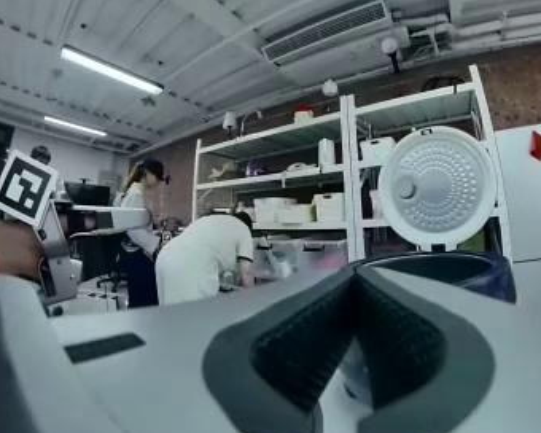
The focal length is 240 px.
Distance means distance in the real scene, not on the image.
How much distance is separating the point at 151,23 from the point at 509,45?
11.368ft

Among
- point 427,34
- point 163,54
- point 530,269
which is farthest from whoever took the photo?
point 163,54

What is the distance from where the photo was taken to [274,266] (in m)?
2.013

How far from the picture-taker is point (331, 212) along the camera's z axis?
1.774m

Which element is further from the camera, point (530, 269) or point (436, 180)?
point (530, 269)

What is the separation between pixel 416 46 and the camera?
1.570 meters

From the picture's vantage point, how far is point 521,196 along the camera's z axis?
2.927 ft

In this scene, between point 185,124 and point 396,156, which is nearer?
point 396,156

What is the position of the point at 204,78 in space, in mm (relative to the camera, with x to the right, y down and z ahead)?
(-982, -1741, 2968)

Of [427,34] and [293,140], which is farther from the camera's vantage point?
[293,140]

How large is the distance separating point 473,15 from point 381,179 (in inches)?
92.43

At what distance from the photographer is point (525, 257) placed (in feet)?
2.961

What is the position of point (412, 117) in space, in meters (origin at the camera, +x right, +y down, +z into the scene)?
(1.106, -0.767, 1.555)

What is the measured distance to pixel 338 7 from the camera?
1.518 metres

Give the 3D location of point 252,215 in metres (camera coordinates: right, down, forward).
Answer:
(-0.166, -0.005, 2.292)

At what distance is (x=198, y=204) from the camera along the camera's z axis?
2.964 m

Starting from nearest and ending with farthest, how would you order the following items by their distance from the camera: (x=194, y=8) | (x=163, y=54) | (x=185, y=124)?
(x=194, y=8), (x=163, y=54), (x=185, y=124)

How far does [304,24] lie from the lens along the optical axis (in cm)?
180.9

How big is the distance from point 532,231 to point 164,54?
3740 millimetres

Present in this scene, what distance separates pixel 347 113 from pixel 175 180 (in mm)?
3663

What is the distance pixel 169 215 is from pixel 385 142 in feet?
13.486

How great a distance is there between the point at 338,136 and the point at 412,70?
1027mm

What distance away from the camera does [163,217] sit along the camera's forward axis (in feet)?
15.629
